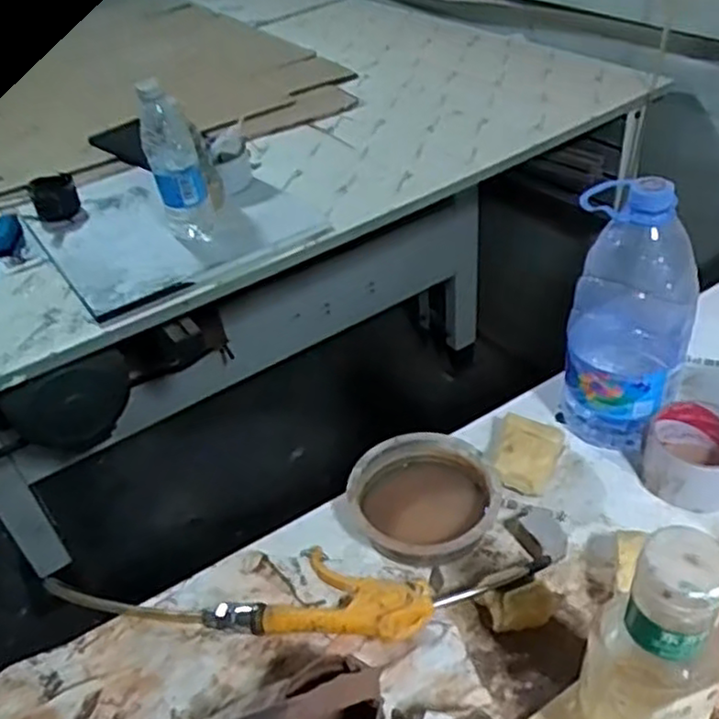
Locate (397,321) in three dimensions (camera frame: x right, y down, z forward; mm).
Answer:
(108, -108, 2061)

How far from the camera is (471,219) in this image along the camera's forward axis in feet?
5.713

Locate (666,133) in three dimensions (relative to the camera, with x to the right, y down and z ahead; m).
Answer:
(0.574, -0.423, 1.359)

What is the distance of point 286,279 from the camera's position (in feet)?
4.824

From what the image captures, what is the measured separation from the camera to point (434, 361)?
2038 mm

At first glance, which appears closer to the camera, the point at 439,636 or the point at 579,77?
the point at 439,636

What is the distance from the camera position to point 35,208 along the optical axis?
1.024 m

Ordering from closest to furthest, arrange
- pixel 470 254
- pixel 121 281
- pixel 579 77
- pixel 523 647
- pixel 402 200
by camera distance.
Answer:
pixel 523 647
pixel 121 281
pixel 402 200
pixel 579 77
pixel 470 254

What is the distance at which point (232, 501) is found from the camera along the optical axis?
1.690m

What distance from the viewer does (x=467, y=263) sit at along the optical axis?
5.998 ft

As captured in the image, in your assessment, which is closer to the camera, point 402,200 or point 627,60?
point 402,200

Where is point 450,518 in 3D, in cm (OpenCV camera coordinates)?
(8.0, 13.9, 63.4)

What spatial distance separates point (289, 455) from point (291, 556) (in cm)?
121.7

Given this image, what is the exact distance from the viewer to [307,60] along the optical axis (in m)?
1.530

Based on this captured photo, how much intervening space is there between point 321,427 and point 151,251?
100.5 centimetres

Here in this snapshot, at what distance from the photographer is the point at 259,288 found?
1.400 meters

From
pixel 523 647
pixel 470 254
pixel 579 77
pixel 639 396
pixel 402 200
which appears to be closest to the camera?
pixel 523 647

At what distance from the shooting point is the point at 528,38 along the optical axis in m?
1.512

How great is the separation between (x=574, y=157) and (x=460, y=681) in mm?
1098

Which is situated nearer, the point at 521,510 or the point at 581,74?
the point at 521,510

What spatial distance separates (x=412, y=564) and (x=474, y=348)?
1.423 metres

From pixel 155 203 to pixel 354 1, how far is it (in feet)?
3.341

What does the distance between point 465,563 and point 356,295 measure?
43.08 inches
